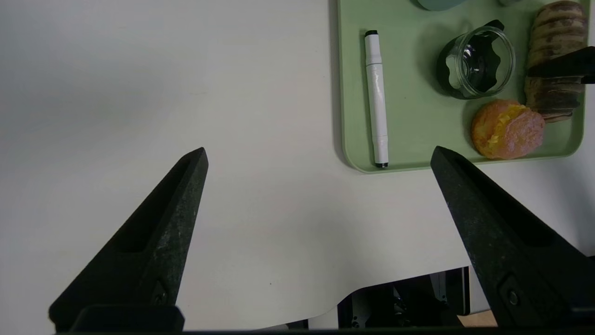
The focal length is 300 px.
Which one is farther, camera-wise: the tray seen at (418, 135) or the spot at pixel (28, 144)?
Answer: the tray seen at (418, 135)
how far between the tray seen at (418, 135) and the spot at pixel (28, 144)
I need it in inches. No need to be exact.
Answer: 16 in
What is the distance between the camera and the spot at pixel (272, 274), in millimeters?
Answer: 341 mm
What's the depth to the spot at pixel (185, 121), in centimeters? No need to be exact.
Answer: 31 cm
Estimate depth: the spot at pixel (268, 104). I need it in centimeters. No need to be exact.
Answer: 33 cm
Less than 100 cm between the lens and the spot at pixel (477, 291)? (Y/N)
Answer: Y
